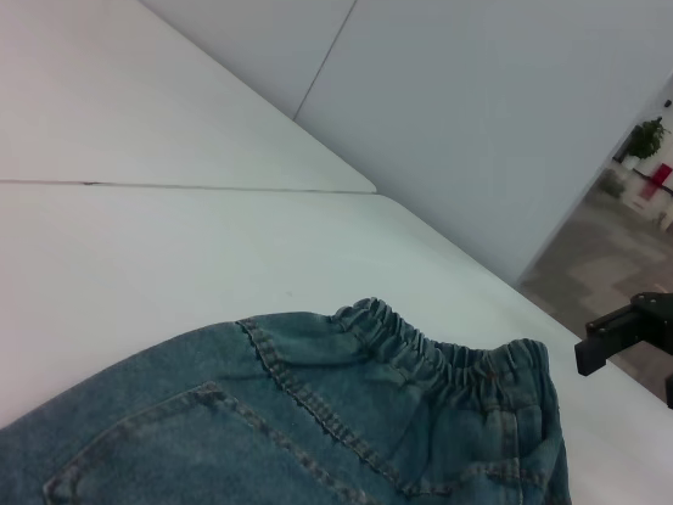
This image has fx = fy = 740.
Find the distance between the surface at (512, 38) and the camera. Approximately 88.4 centimeters
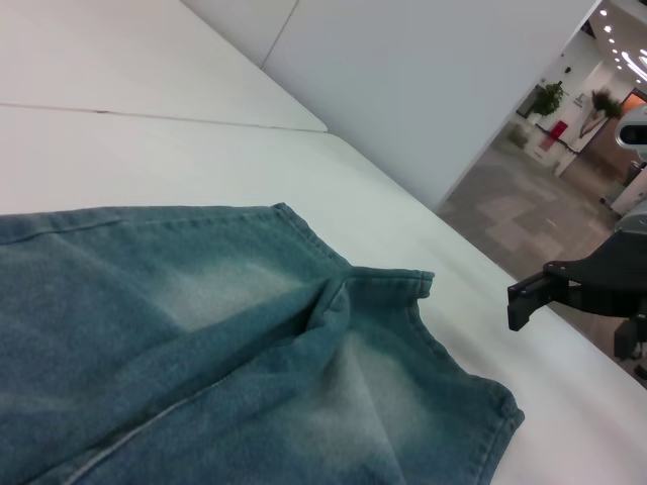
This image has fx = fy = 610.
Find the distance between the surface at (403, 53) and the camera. Approximately 93.9 centimeters
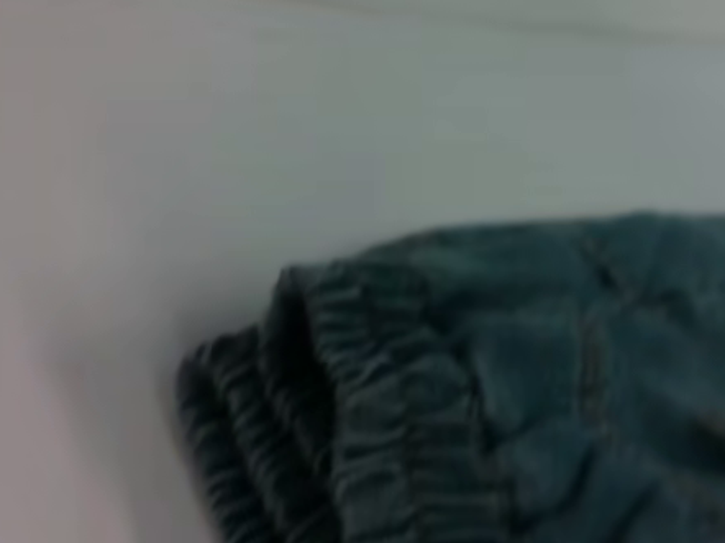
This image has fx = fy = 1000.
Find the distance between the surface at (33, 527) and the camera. Approximately 22.6 centimeters
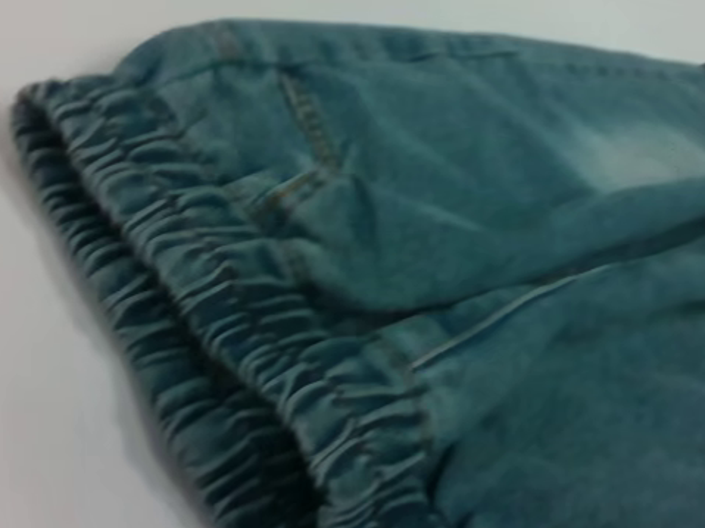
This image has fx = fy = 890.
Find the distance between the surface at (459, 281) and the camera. Approximately 30.0 centimeters
